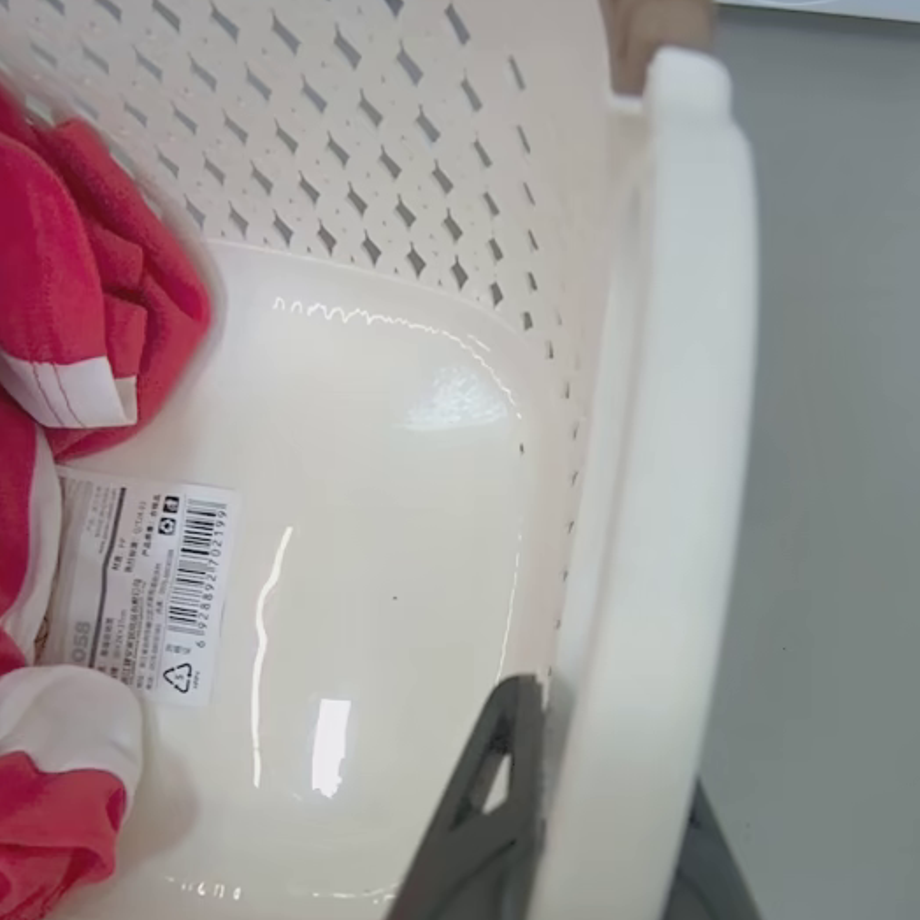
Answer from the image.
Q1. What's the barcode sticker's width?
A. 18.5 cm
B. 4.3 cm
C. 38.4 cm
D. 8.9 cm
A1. B

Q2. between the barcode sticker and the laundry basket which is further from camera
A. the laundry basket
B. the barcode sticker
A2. B

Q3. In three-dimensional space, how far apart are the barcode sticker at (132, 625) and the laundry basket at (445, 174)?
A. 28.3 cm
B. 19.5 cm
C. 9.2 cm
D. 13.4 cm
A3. D

